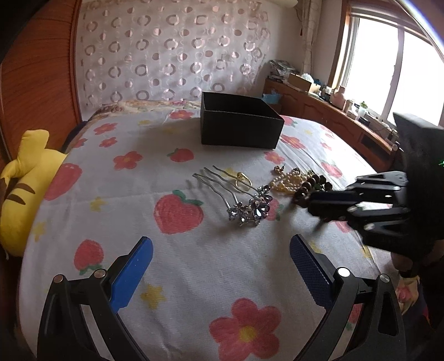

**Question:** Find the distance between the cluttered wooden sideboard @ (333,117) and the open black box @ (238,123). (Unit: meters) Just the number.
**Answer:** 1.463

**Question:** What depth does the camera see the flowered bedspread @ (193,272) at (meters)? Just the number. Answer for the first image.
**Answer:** 0.121

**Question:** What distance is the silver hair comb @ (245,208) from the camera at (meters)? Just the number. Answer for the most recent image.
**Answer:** 0.161

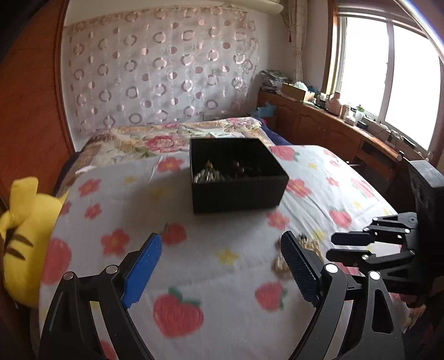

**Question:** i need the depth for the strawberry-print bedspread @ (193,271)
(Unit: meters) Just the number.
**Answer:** 0.165

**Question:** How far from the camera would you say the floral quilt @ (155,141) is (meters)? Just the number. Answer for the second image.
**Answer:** 1.011

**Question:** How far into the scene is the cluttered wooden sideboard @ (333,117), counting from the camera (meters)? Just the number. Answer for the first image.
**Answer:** 1.188

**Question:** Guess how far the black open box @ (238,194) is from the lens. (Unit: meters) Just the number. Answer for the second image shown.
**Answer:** 0.216

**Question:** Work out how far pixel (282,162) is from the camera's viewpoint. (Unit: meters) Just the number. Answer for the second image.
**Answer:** 0.358

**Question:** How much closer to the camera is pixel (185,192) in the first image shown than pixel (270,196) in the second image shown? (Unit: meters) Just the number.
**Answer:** 0.046

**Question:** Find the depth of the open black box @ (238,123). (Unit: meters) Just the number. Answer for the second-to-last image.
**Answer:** 0.238

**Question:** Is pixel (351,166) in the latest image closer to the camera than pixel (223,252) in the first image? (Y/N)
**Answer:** N

